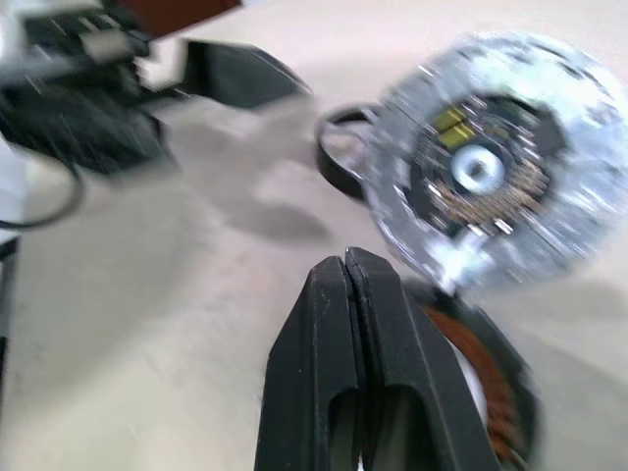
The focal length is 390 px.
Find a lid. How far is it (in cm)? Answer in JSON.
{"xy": [492, 167], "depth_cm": 13.1}
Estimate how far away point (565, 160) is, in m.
0.12
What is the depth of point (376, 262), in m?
0.08
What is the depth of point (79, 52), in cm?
16.8
